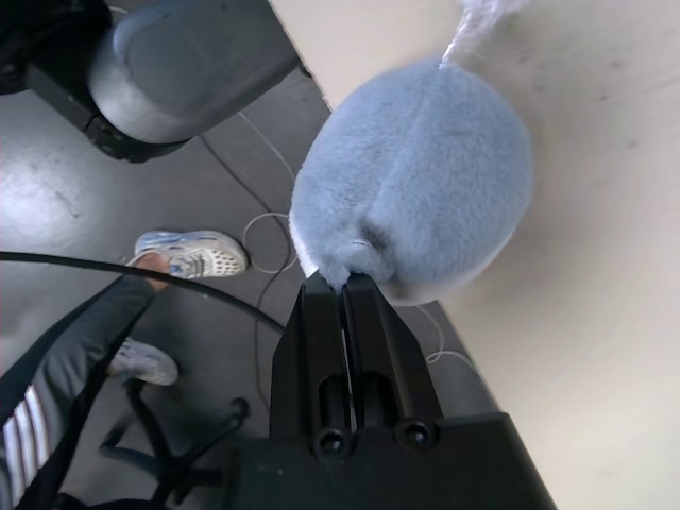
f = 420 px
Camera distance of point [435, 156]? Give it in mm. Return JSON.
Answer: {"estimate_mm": 154}
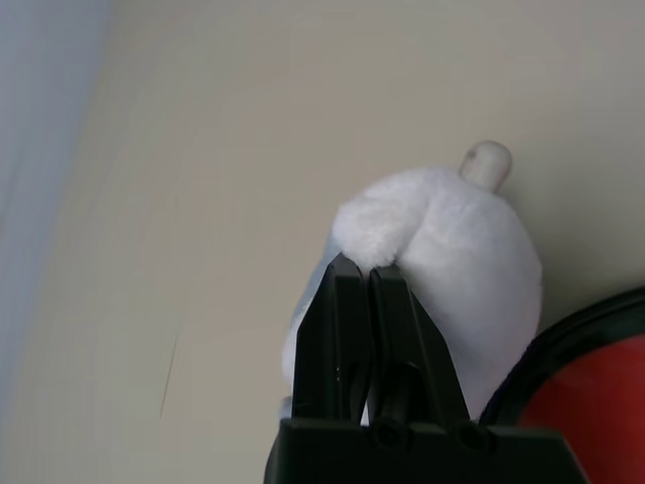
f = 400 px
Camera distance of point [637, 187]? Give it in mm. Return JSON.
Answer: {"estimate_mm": 153}
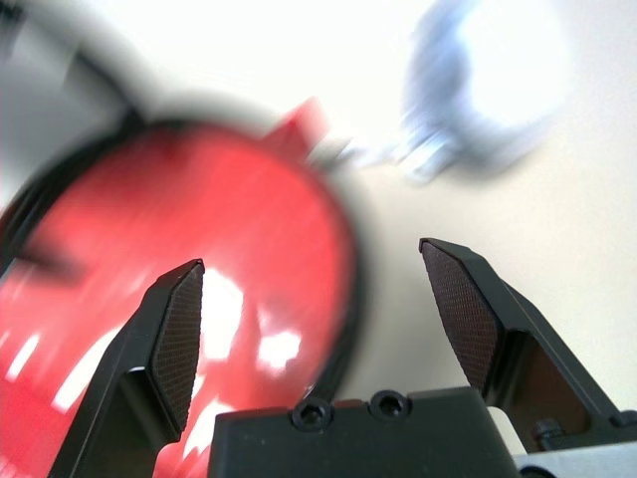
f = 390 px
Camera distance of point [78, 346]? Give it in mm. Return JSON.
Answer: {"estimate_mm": 193}
